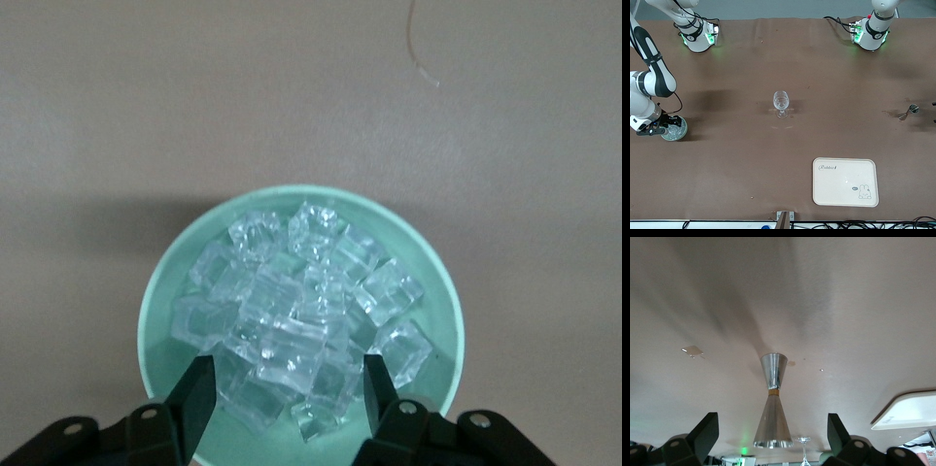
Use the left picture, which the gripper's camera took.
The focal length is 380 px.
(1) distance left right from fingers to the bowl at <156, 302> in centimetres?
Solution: 5.6 centimetres left
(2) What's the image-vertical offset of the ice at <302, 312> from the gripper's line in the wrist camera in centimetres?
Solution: 2.2 centimetres up
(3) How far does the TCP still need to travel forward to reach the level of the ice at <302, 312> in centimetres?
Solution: about 1.5 centimetres
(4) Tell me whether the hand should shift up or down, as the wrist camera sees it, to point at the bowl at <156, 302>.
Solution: up
